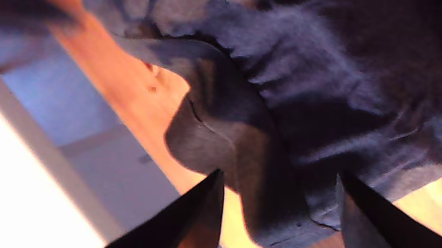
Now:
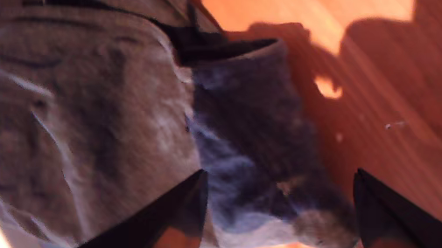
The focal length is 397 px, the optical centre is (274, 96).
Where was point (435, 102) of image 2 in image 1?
out of view
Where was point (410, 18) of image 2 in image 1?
out of view
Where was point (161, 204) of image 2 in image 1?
on the gripper
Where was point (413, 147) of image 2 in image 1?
out of view
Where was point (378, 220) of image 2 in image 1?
on the gripper
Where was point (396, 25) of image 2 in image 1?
out of view
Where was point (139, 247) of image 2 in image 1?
on the gripper
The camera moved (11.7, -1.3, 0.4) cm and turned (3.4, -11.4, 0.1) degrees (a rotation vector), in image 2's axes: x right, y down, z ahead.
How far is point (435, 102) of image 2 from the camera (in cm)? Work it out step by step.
In image 1: out of view, so can't triangulate
Depth ≈ 13.8 cm
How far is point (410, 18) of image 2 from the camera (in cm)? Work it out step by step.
In image 1: out of view, so can't triangulate
Depth ≈ 13.6 cm
